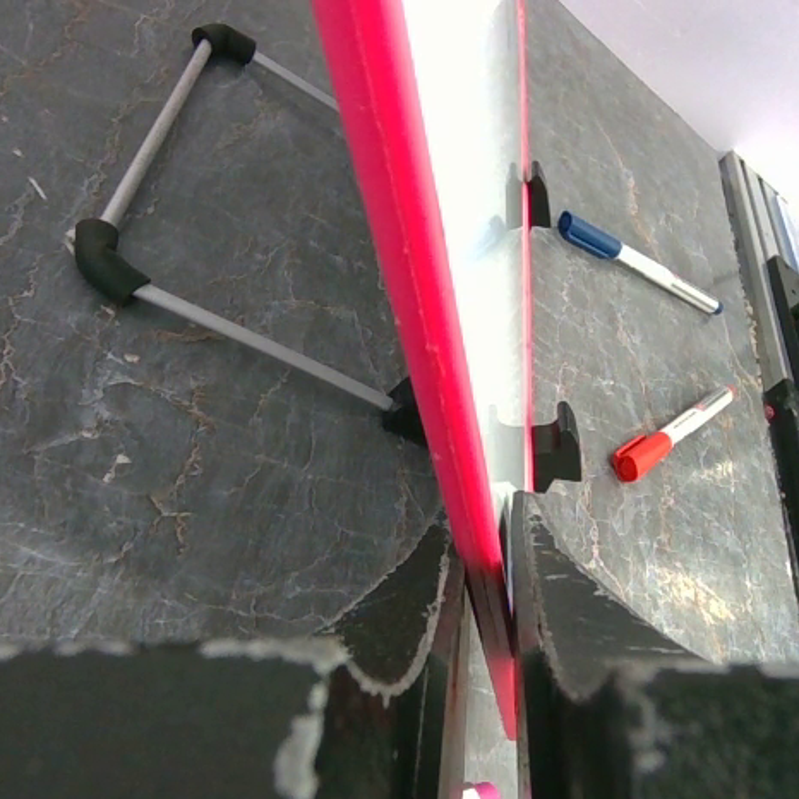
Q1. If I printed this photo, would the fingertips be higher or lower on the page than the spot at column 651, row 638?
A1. higher

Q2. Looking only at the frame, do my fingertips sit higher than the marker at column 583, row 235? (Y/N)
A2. N

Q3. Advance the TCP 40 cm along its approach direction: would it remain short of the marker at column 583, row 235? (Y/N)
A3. N

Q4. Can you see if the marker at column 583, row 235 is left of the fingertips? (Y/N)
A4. N

